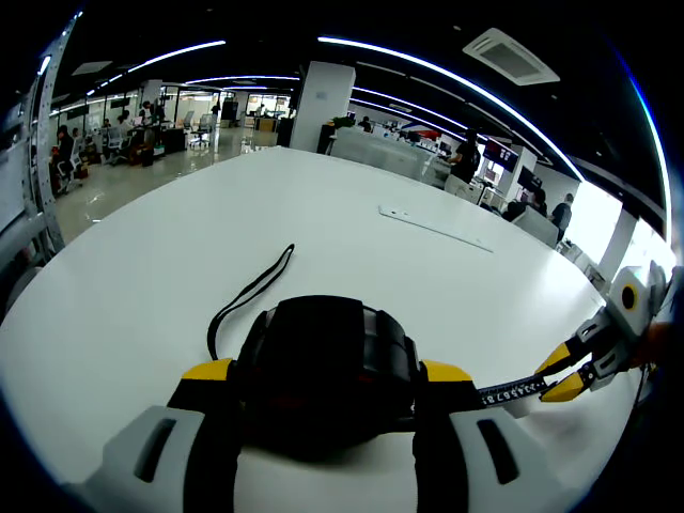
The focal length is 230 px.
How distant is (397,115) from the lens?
5.060 m

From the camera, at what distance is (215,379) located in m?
0.075

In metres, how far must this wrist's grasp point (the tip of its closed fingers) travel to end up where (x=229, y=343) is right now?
0.087

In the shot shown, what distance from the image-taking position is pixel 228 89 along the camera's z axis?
4.411m

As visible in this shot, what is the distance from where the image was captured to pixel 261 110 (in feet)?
15.778

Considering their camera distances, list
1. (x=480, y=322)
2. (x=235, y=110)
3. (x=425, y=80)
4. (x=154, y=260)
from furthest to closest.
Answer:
(x=235, y=110)
(x=425, y=80)
(x=480, y=322)
(x=154, y=260)

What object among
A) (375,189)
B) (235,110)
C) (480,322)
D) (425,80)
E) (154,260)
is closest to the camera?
(154,260)

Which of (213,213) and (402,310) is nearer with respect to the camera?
(402,310)

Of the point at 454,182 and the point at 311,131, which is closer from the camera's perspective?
the point at 454,182

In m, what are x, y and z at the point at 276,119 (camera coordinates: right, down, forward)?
(-1.541, -3.680, 4.884)

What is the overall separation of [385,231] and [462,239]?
21.1 cm

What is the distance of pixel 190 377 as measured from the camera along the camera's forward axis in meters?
0.073

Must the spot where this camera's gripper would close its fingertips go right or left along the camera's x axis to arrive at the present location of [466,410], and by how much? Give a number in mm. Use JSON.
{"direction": "right", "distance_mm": 45}

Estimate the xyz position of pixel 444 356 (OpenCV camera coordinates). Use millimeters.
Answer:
(99, 88, 176)

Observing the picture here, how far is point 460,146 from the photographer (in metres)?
2.356

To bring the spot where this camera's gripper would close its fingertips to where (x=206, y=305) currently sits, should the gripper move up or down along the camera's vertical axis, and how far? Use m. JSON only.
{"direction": "up", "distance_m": 0.021}

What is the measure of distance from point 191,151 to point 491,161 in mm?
5617

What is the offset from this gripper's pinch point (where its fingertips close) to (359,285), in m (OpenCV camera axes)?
(0.022, -0.032, 0.120)

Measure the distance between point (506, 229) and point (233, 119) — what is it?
6388 mm

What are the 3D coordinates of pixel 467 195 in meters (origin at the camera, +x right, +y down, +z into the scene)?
(1.851, -0.921, 2.675)

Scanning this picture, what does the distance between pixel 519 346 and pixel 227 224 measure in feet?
1.370

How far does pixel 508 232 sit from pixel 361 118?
5884 millimetres

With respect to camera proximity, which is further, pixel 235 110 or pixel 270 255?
pixel 235 110

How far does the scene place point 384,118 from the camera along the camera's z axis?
5.139 meters

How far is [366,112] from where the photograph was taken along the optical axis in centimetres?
514.7

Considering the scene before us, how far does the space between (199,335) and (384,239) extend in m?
0.282

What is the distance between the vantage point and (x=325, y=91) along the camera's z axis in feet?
13.226
